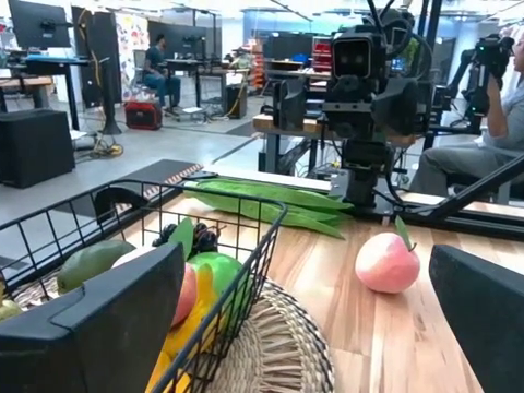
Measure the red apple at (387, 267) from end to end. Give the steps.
Real size: about 7.6 cm
Endpoints: (366, 241), (405, 288)
Size in pixels = sqrt((405 - 366)^2 + (288 - 241)^2) = 61 px
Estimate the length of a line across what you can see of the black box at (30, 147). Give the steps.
Real size: about 57.9 cm
Endpoints: (23, 111), (37, 183)
Size in pixels = sqrt((37 - 23)^2 + (183 - 111)^2) = 73 px
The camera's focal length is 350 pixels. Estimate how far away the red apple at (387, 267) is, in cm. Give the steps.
Depth = focal length * real size / size in pixels = 350 * 7.6 / 61 = 43.6 cm
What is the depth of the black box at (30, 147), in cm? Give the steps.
Depth = focal length * real size / size in pixels = 350 * 57.9 / 73 = 277.6 cm
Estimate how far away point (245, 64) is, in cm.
519.2
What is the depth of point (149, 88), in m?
5.254
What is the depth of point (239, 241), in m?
0.576
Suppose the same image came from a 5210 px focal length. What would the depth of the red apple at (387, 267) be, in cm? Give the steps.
Depth = focal length * real size / size in pixels = 5210 * 7.6 / 61 = 649.1 cm
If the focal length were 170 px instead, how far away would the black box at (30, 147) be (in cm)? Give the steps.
Depth = focal length * real size / size in pixels = 170 * 57.9 / 73 = 134.8 cm
